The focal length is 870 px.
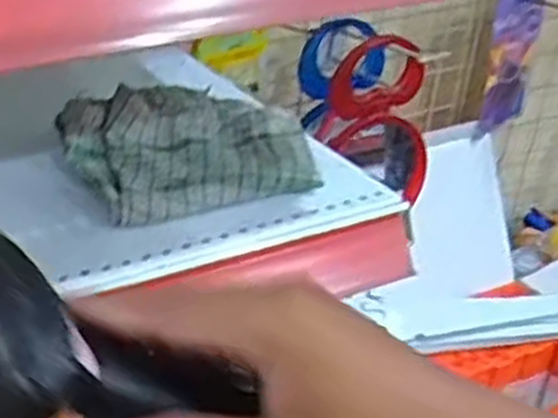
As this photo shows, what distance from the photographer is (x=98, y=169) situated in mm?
535

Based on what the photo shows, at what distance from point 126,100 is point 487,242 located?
682mm

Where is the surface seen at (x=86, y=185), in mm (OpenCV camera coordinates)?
(-121, -15, 535)

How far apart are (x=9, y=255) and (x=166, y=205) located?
19.9 centimetres

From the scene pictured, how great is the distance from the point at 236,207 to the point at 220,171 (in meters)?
0.03

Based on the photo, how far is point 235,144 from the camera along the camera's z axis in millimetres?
572

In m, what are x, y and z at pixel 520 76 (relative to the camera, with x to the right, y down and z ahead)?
(0.290, -0.162, 1.123)

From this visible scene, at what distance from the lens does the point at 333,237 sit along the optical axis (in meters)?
0.53

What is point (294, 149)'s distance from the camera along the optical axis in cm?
56.0

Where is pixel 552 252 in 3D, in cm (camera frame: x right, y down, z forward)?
(34.9, 5.8, 117.9)

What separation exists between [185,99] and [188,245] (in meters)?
0.15

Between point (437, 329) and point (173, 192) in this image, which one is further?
point (437, 329)

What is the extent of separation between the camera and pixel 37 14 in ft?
1.14

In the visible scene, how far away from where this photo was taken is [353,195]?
55.4cm

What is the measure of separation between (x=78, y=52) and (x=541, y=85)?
0.96 metres

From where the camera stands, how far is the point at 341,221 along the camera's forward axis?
533 millimetres

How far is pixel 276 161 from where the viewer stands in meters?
0.55

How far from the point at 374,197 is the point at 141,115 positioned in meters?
0.16

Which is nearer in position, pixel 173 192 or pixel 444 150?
pixel 173 192

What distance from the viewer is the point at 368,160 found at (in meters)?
1.69
